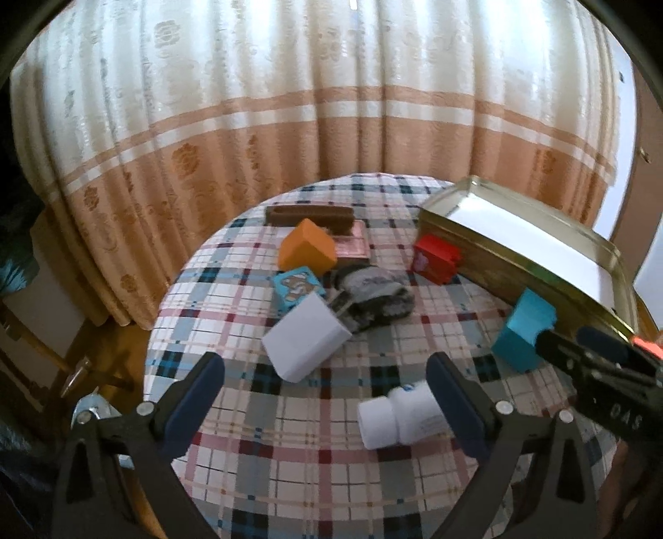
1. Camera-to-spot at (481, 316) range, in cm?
Approx. 19.8cm
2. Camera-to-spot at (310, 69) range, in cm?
Approx. 34.4cm
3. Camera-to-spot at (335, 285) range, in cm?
Approx. 18.7cm
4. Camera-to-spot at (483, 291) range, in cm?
Approx. 21.9cm
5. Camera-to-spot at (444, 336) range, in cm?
Approx. 18.7cm
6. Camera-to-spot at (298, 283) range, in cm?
Approx. 19.8cm
